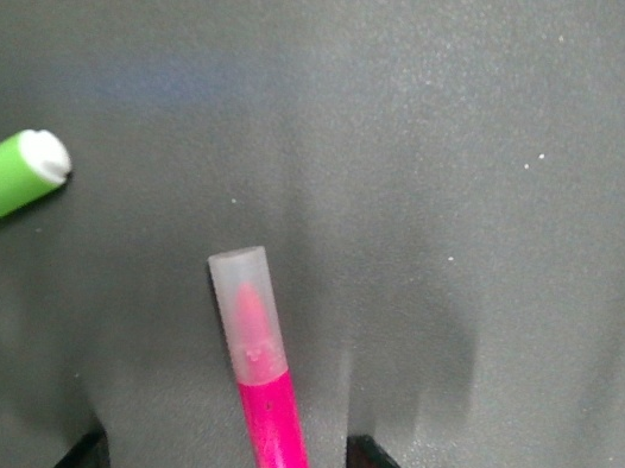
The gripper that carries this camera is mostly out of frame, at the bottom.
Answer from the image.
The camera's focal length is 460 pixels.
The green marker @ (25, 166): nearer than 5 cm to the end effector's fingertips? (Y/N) N
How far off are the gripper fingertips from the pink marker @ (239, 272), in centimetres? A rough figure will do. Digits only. 8
